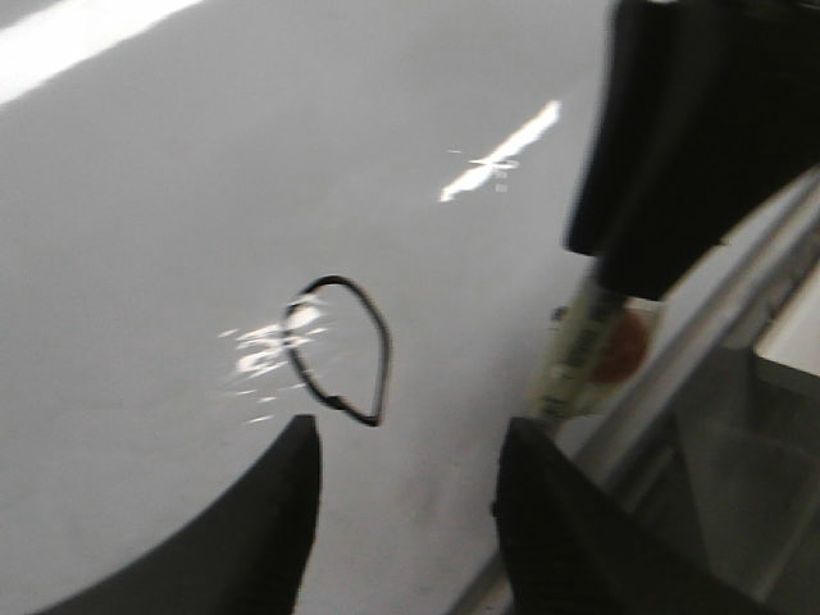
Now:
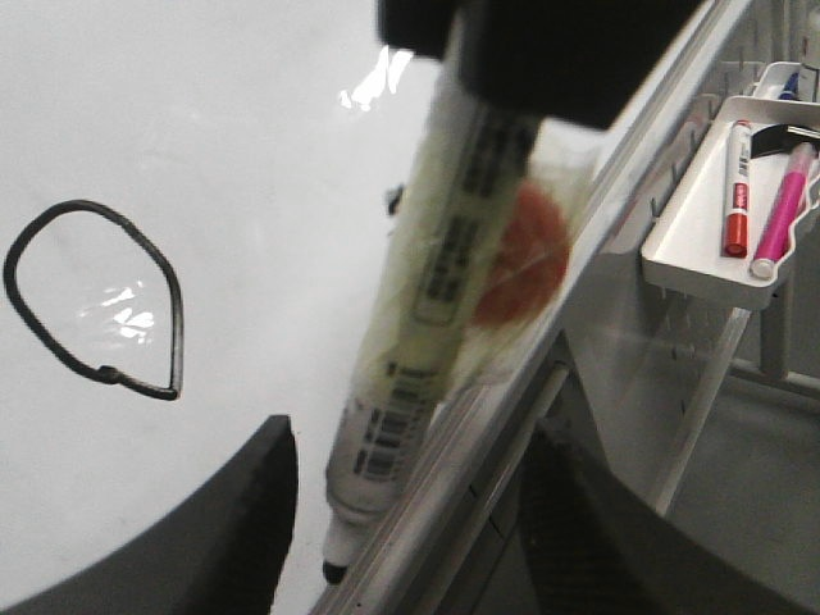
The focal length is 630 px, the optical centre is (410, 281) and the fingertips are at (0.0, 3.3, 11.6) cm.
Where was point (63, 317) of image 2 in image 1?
[312, 357]
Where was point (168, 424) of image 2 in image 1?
[370, 443]
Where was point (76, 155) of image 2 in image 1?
[334, 244]
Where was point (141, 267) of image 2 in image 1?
[365, 325]
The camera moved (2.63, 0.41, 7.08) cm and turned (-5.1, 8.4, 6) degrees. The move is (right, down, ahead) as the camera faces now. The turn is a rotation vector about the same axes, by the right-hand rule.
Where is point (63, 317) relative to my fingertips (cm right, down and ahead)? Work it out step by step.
Same point in image 1: (312, 357)
Lens distortion: small
With the camera's turn undone = (312, 357) rotated by (5.1, -8.4, -6) degrees = (222, 317)
Parallax in x = 222 − 63 = 159 px
Pixels from centre = 222 − 410 = -188 px
Depth = (focal length × move right − pixels from centre × move ahead) / parallax = (630 × 2.63 − (-188) × 7.08) / 159 = (1656.9 − (-1331.04)) / 159 = 2987.94 / 159 = 18.8 cm
Right of the camera ≈ -10.2 cm
Down from the camera ≈ 1.0 cm
Offset = (right, down, depth) − fingertips = (-10.2, 1.0, 18.8) − (0.0, 3.3, 11.6) = (-10.2, -2.3, 7.2) cm
Is that point where the fingertips would close? no
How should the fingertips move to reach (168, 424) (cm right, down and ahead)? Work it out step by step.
Same point in image 1: (370, 443)
Lens distortion: small
With the camera's turn undone = (370, 443) rotated by (5.1, -8.4, -6) degrees = (292, 395)
Parallax in x = 292 − 168 = 124 px
Pixels from centre = 292 − 410 = -118 px
Depth = (focal length × move right − pixels from centre × move ahead) / parallax = (630 × 2.63 − (-118) × 7.08) / 124 = (1656.9 − (-835.44)) / 124 = 2492.34 / 124 = 20.1 cm
Right of the camera = (x − centre x) × depth / focal length = (168 − 410) × 20.1 / 630 = -7.7 cm
Down from the camera = (y − centre y) × depth / focal length = (424 − 281) × 20.1 / 630 = 4.6 cm
Offset = (right, down, depth) − fingertips = (-7.7, 4.6, 20.1) − (0.0, 3.3, 11.6) = (-7.7, 1.3, 8.5) cm
Is that point where the fingertips would close? no
